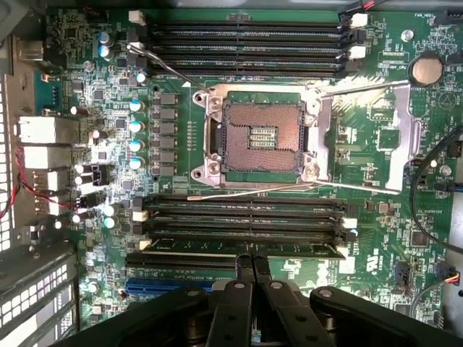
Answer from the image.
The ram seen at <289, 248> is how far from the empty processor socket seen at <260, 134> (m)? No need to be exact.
0.08 m
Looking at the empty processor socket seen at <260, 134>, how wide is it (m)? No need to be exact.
0.06 m
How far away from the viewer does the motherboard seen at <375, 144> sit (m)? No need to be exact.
0.20 m
